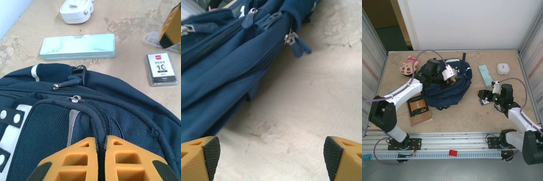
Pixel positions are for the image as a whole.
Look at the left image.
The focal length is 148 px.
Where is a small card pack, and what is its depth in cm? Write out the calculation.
Position in the image: (162, 69)
Endpoints: (148, 71), (173, 67)
Apparent size = sqrt((173 - 148)^2 + (71 - 67)^2) = 25 px
Real size: about 5.4 cm
Depth = focal length * real size / apparent size = 148 * 5.4 / 25 = 32.0 cm
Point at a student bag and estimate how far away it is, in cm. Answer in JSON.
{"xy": [138, 113], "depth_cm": 12.4}
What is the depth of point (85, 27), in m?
0.448
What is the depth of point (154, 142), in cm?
11.1
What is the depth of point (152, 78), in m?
0.318
